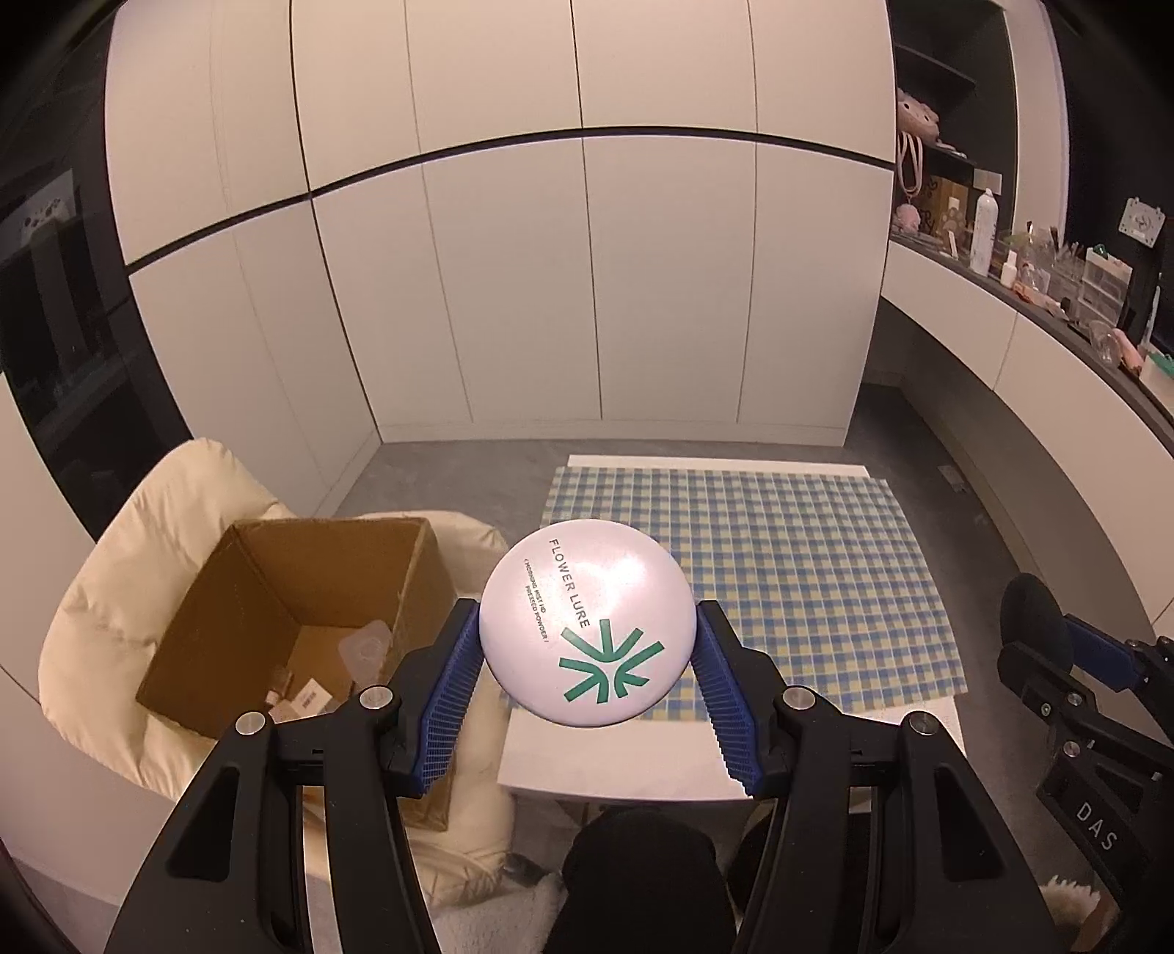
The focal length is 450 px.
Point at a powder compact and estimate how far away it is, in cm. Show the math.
Location: (587, 623)
Endpoints: (487, 660), (689, 585)
Apparent size = sqrt((689 - 487)^2 + (660 - 585)^2) = 215 px
Real size ≈ 5.3 cm
Distance = focal length * real size / apparent size = 450 * 5.3 / 215 = 11.1 cm
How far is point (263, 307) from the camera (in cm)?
97.2
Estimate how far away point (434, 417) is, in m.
1.61
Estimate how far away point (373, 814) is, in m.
0.04
